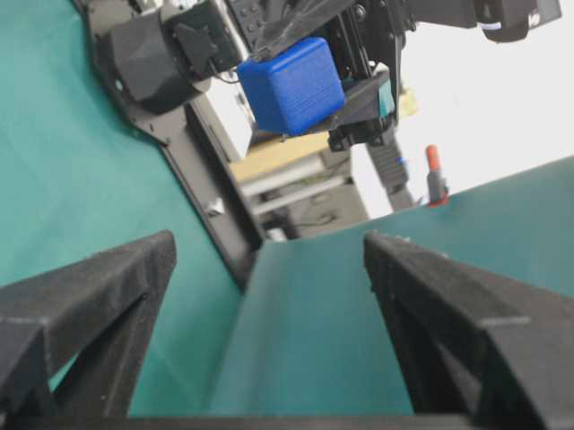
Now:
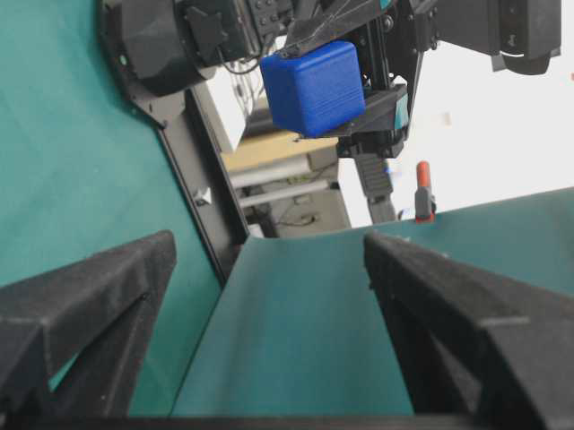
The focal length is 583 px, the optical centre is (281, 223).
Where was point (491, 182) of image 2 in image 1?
[508, 158]
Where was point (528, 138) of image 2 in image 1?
[541, 109]
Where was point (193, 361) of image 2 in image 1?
[222, 369]
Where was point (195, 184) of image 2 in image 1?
[205, 197]
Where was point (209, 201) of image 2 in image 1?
[221, 211]
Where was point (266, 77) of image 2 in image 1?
[244, 83]
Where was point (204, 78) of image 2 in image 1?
[199, 91]
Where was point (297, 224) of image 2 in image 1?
[317, 223]
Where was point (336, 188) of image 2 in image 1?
[351, 183]
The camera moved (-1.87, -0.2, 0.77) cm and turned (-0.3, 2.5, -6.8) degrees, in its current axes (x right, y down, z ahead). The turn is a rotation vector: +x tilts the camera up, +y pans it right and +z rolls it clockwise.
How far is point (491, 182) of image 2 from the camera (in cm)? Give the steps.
Match in image 1: (508, 158)
Lens distortion: small
Without the rotation = (508, 158) rotated by (0.3, -2.5, 6.8) degrees = (485, 181)
Parallax in x = 485 - 491 = -6 px, too small to triangulate
Depth by eye: about 256.4 cm
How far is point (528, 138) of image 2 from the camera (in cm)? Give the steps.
Match in image 1: (541, 109)
Lens distortion: small
Without the rotation = (541, 109) rotated by (0.3, -2.5, 6.8) degrees = (523, 138)
Parallax in x = 523 - 528 = -5 px, too small to triangulate
Depth by eye: about 249.5 cm
